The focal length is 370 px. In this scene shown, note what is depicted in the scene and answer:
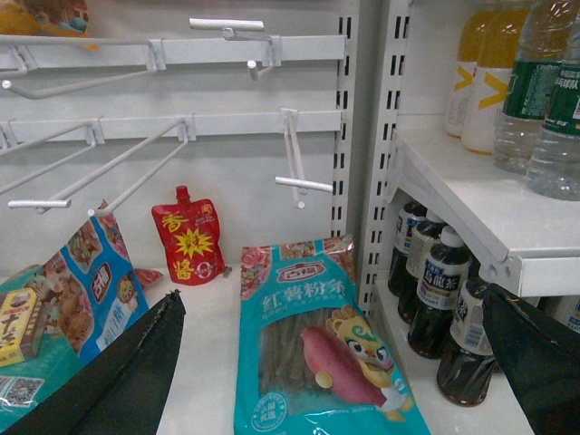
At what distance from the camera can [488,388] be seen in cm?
49.8

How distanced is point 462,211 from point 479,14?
28.5 centimetres

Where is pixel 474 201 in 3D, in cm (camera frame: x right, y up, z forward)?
(17.0, 2.4, 34.5)

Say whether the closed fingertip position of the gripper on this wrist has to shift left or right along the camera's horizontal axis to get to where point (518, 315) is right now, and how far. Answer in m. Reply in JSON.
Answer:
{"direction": "right", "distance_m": 0.044}

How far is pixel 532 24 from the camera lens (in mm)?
352

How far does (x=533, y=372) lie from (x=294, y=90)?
1.674ft

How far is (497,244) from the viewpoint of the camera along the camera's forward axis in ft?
0.93

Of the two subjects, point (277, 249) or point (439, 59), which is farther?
point (277, 249)

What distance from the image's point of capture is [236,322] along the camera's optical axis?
1.784 feet

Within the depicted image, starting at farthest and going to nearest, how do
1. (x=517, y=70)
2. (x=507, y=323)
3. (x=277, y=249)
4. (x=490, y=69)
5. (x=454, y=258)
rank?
(x=277, y=249) > (x=454, y=258) > (x=490, y=69) > (x=517, y=70) > (x=507, y=323)

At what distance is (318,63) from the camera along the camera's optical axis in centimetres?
51.9

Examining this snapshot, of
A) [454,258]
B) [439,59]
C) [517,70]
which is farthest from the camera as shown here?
[439,59]

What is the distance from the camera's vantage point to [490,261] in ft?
0.96

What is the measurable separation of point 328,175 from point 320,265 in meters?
0.15

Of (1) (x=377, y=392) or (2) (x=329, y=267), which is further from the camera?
(2) (x=329, y=267)

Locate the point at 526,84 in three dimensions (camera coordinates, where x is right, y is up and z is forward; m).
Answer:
(0.234, 0.145, 0.366)

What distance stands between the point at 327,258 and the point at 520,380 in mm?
528

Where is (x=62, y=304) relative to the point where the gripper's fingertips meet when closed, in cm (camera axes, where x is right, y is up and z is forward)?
(-21.8, -4.7, 21.9)

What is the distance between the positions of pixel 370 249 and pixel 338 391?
1.126 ft

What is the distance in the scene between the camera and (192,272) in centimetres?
61.0

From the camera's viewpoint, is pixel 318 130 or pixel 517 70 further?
pixel 318 130

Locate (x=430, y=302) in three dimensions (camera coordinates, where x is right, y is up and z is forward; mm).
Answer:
(185, -106, 500)

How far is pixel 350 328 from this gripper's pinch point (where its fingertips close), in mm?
393

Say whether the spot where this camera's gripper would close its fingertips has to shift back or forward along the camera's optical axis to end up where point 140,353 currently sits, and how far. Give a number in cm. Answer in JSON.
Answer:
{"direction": "back", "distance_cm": 2.5}

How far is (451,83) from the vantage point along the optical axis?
0.54 meters

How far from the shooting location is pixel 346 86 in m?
0.55

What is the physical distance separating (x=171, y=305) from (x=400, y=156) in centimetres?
50.3
